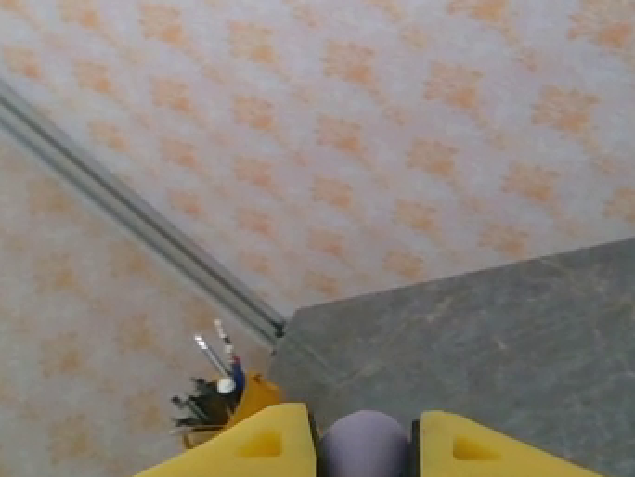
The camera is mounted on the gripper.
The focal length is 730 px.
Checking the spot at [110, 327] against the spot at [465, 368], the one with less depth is the spot at [465, 368].
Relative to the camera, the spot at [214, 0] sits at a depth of 635 millimetres.
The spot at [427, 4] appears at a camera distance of 550 millimetres.
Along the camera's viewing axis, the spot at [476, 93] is 601 millimetres out.
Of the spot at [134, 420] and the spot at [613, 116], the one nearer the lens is the spot at [613, 116].
